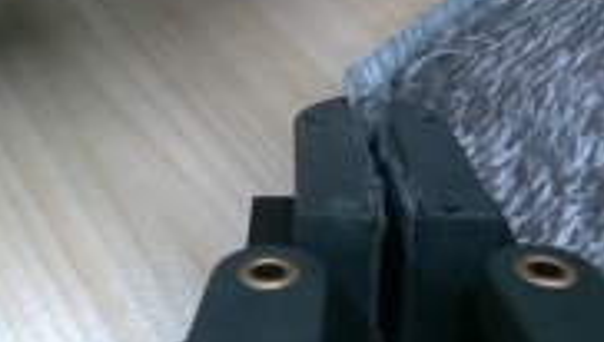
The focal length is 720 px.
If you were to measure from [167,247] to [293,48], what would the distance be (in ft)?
0.150

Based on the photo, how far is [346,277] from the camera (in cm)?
7.8

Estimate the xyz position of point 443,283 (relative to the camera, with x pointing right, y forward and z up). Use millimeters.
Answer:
(15, 78, -12)

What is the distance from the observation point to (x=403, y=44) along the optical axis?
128 millimetres

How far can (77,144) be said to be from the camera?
0.130 metres

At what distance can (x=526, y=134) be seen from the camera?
0.119m

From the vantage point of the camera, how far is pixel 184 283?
11.8cm

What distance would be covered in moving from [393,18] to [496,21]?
20mm

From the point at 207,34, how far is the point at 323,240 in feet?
0.247

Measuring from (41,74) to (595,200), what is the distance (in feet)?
0.330

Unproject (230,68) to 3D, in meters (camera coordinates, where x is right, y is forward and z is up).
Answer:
(-0.014, 0.137, 0.020)

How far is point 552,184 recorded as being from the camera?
0.366ft

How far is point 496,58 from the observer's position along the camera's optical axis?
0.132 m

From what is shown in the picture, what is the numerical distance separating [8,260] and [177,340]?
3.2 cm

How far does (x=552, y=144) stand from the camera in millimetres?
117

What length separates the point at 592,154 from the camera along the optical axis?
11.5 cm

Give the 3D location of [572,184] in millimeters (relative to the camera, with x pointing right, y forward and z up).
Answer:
(42, 111, -2)
